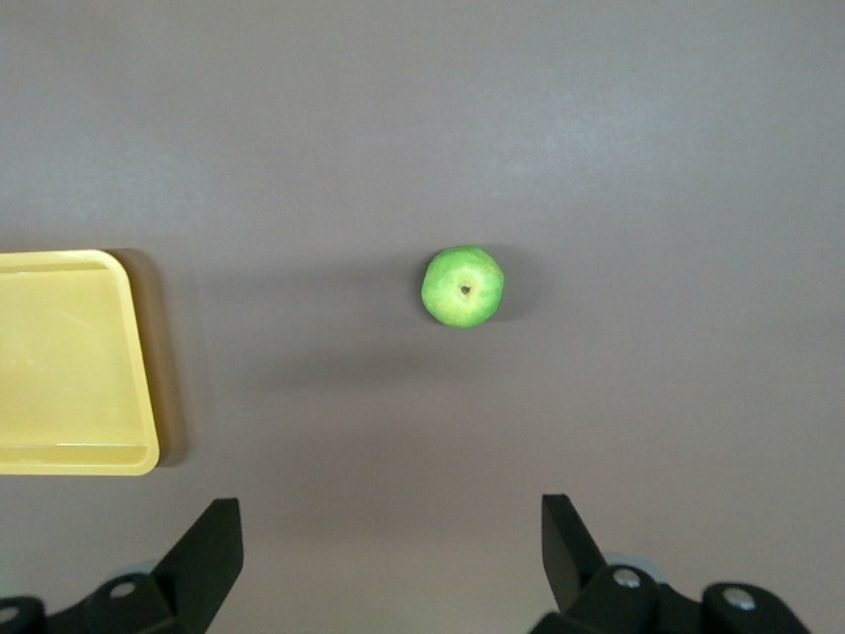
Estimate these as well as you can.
Check whether the apple lies right of the TCP. (Y/N)

Y

How much up-down offset separates the apple from the TCP's approach line in the tool frame (cm)?

6.0cm up

Distance from the jaw tips to the apple along the approach axis (cm)?

29.4cm

